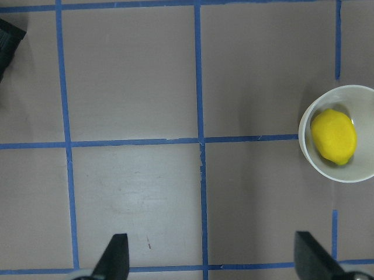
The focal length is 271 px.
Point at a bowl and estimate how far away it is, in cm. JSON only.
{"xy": [352, 173], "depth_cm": 43.8}
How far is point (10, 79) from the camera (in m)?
0.477
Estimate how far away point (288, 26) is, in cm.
46.8
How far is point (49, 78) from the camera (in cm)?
47.7
